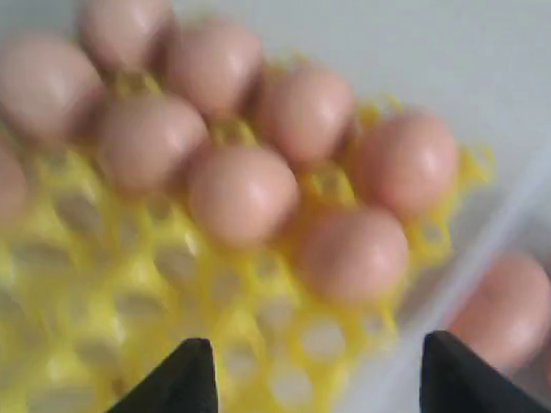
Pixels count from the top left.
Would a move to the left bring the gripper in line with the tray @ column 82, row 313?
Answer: Yes.
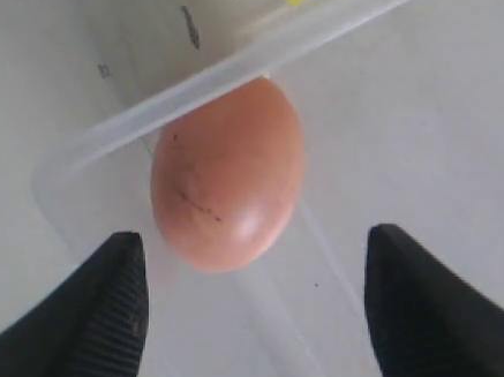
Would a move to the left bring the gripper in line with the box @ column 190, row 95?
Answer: Yes.
